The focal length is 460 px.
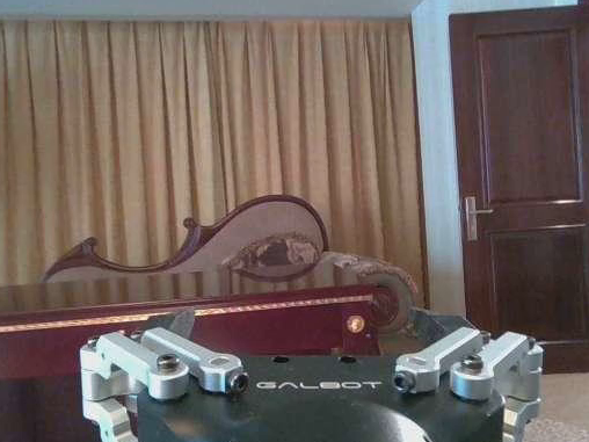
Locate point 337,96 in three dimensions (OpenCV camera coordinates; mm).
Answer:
(319, -918, 3340)

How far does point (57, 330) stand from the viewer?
1014 mm

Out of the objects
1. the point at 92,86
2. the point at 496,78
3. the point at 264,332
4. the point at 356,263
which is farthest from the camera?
the point at 92,86

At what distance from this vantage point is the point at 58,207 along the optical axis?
9.768ft

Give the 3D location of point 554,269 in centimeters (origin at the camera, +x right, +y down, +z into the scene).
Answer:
(142.4, 26.6, 251.6)

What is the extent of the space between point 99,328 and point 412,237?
2807mm

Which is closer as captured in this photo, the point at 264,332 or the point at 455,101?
the point at 264,332

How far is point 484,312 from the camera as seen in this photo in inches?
99.90

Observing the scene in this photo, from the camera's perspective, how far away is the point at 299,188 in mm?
3291

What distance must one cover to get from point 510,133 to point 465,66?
444mm

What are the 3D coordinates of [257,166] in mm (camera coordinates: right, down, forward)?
(-263, -394, 3252)

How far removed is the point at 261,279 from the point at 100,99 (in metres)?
2.36

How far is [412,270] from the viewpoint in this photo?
3433 mm

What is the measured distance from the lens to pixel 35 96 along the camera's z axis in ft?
9.62

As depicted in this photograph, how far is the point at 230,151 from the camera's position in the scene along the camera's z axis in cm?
320.0

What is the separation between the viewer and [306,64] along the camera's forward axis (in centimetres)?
330.5

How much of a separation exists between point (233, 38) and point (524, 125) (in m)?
1.99

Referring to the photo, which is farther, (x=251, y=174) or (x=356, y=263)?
(x=251, y=174)

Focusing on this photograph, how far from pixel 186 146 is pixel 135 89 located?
520mm

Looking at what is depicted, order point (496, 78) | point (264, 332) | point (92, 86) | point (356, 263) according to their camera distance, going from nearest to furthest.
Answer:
point (264, 332)
point (356, 263)
point (496, 78)
point (92, 86)

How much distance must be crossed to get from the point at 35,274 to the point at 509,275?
2.93 meters

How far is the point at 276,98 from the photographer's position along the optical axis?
128.78 inches

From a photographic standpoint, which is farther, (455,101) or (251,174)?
(251,174)
